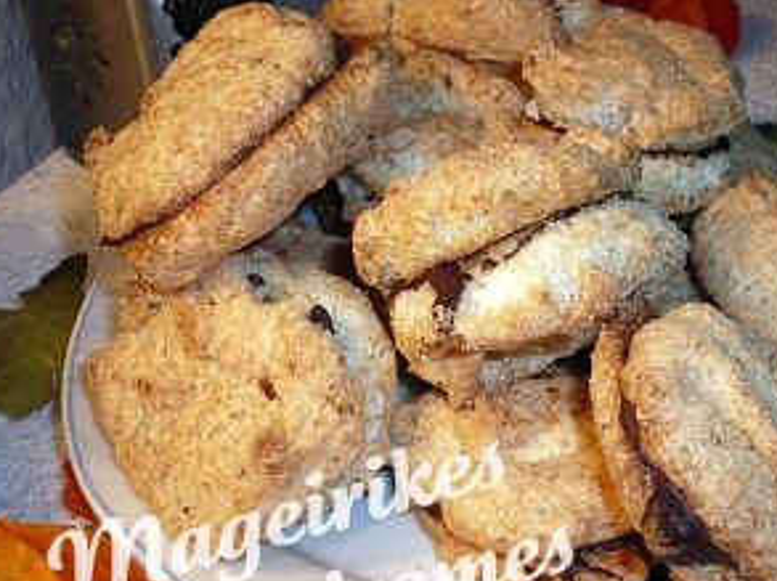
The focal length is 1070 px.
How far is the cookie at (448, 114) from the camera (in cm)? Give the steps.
Edges: (350, 169), (515, 83)
Physical size ≈ 5.1 cm
Apparent size = √((515 − 350)² + (169 − 83)²) = 186 px
Depth = focal length × physical size ÷ apparent size = 1070 × 5.1 ÷ 186 = 29.3 cm
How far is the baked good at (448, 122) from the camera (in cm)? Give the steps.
Edges: (351, 171), (518, 85)
Physical size ≈ 5.2 cm
Apparent size = √((518 − 351)² + (171 − 85)²) = 188 px
Depth = focal length × physical size ÷ apparent size = 1070 × 5.2 ÷ 188 = 29.6 cm
